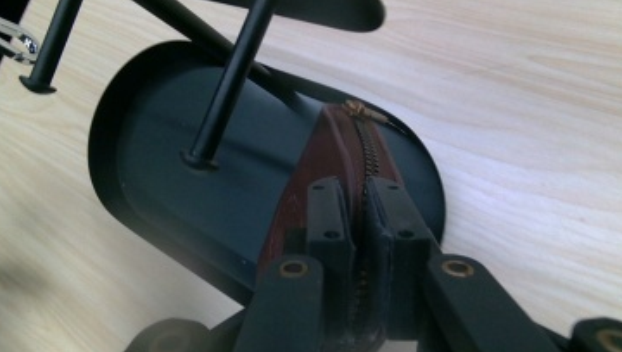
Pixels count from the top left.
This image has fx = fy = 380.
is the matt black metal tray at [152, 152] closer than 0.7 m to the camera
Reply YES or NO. YES
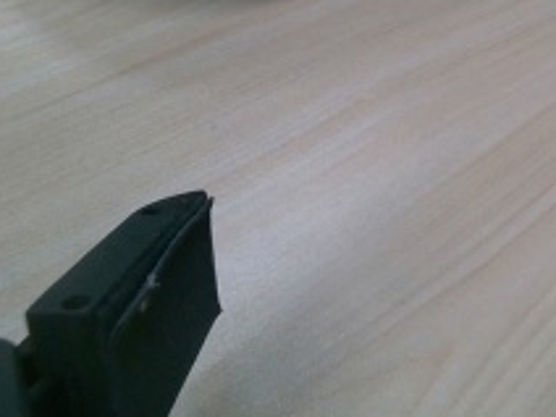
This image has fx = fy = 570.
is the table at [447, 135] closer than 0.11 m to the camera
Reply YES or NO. NO
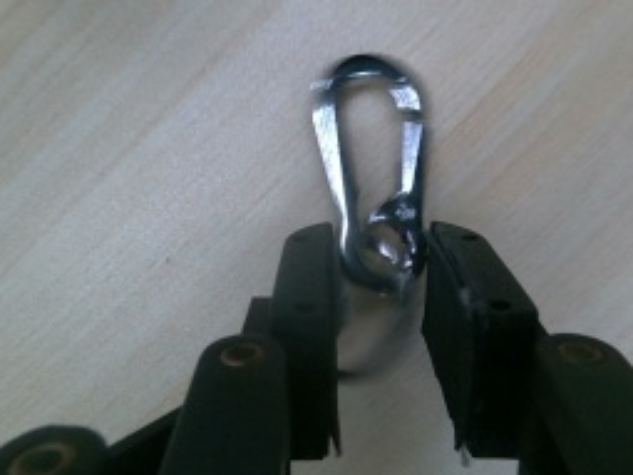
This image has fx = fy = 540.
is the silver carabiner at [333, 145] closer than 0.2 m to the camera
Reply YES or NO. YES
